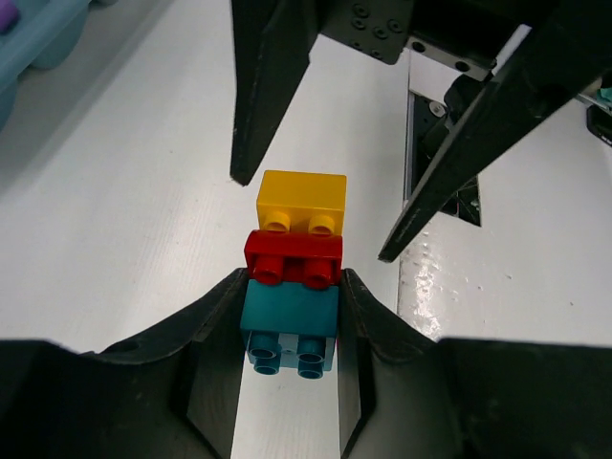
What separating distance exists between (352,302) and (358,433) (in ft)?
0.12

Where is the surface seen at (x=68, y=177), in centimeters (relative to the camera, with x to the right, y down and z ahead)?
(-22.2, -5.5, 35.2)

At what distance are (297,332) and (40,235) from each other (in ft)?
1.02

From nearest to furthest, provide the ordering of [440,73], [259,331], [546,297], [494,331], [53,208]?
[259,331]
[53,208]
[494,331]
[546,297]
[440,73]

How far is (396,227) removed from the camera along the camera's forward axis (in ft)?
0.48

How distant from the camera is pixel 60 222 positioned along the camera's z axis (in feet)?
1.10

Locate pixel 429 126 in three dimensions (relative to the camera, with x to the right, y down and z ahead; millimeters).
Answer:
(190, -161, 553)

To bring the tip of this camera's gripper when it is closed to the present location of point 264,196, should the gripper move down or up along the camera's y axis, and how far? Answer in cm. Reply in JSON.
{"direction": "up", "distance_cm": 3.1}

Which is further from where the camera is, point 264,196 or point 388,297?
point 388,297

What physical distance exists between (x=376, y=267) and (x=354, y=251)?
0.106 feet

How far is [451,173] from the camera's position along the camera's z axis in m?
0.12

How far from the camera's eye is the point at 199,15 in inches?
19.32

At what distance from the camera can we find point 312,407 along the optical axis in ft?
1.15

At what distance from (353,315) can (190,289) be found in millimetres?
283

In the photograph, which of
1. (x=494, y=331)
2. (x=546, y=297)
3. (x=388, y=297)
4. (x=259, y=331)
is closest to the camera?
(x=259, y=331)

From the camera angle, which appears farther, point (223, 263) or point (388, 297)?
point (388, 297)

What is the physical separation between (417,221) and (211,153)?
1.069ft

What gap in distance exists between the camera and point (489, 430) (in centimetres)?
3.1

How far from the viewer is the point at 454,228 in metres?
0.51

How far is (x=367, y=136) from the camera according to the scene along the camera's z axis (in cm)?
51.3

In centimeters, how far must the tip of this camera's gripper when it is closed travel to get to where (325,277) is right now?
3.5

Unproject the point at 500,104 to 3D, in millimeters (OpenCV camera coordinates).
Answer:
(56, -37, 105)

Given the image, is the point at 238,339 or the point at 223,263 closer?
the point at 238,339

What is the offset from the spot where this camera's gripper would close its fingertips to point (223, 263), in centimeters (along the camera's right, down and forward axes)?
(-7.3, 1.1, 22.3)

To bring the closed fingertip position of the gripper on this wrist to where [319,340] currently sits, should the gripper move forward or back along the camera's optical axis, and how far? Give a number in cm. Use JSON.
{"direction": "back", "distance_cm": 2.9}

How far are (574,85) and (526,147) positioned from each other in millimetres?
640

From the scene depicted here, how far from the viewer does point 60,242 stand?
328 millimetres
